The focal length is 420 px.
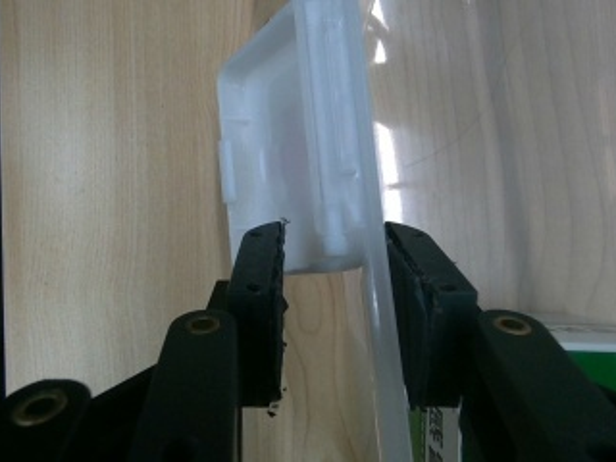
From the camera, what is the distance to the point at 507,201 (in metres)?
0.18

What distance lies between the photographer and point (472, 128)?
7.32 inches

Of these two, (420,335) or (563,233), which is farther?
(563,233)

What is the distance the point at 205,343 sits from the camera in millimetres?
65

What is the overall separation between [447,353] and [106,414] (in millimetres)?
56

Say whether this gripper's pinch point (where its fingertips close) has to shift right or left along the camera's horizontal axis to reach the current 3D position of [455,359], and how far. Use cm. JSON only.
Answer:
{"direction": "right", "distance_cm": 2.0}

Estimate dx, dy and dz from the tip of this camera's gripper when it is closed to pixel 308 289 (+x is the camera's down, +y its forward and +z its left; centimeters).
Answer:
(1.8, 6.5, 0.6)

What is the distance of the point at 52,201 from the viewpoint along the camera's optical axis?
178mm

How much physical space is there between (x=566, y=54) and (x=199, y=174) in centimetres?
17.3

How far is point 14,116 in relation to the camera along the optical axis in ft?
0.59

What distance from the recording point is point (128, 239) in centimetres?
17.8

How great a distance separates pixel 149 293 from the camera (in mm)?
176

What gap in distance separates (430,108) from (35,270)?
18.5 centimetres

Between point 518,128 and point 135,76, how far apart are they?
17.2 cm

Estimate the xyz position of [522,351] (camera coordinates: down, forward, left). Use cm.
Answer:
(1.8, 6.4, -3.2)

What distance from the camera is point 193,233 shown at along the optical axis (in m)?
0.18

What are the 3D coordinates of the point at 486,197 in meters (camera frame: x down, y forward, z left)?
(-0.015, 0.183, -0.077)

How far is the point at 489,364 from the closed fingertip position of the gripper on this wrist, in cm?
5.5

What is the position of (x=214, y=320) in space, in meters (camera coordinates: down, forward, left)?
(0.015, 0.071, 0.016)

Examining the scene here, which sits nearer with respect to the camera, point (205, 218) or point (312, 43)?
point (312, 43)

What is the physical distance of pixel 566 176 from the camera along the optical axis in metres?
0.18

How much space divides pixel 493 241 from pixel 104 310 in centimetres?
16.9

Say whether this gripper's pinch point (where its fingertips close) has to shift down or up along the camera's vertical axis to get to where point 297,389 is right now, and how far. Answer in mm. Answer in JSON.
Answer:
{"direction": "down", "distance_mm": 60}

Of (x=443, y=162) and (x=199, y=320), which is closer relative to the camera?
(x=199, y=320)
